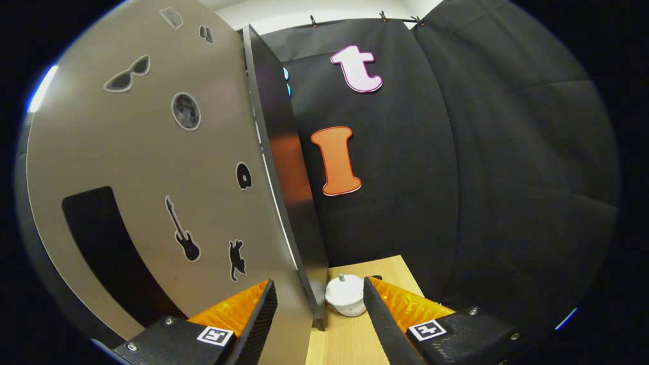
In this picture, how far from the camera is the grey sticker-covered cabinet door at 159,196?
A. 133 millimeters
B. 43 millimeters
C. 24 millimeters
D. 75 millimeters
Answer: A
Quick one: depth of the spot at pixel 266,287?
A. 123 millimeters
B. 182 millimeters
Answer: A
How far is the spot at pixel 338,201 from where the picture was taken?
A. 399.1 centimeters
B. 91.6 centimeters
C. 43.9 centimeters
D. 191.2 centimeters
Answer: B
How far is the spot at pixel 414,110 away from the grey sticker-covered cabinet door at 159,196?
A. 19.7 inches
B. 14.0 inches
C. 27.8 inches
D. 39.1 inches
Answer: D
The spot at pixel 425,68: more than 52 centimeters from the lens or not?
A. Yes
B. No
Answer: A
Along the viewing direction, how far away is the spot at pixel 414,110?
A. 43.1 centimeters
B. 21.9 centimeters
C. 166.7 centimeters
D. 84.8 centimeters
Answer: D
